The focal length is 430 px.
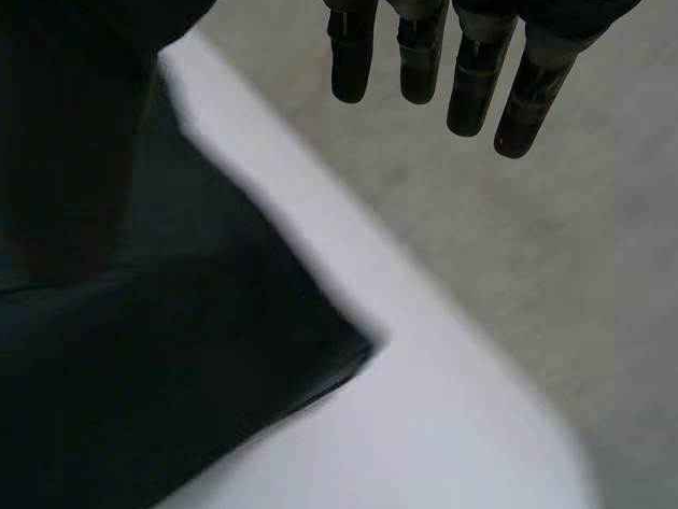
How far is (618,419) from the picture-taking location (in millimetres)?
564

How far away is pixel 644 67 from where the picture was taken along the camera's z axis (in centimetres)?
47.4

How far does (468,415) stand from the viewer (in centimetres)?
43.5

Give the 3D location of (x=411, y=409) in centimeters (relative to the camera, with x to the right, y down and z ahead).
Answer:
(6.2, 13.3, 36.5)

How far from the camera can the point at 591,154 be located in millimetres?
511

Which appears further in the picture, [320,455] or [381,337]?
[381,337]

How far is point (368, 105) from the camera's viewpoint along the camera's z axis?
1.953ft

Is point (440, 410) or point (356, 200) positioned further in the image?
point (356, 200)

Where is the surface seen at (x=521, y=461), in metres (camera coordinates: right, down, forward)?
(0.195, 0.222, 0.454)

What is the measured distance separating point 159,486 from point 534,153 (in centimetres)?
52.8

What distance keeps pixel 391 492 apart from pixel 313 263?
0.215 meters

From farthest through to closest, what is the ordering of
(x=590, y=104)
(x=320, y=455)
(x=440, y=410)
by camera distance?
(x=590, y=104)
(x=440, y=410)
(x=320, y=455)

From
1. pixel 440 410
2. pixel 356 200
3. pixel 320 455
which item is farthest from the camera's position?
pixel 356 200

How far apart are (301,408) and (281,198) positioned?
25.9 cm

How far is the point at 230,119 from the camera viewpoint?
529 mm

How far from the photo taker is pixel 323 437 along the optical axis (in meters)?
0.269

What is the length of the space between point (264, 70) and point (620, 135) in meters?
0.489

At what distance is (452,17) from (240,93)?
0.312m

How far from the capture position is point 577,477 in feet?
1.803

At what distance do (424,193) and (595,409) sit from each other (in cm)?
37.3

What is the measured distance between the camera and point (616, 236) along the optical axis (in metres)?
0.520

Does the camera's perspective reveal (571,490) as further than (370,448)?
Yes

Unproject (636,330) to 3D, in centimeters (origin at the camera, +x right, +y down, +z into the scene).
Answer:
(37.5, 9.6, 53.4)
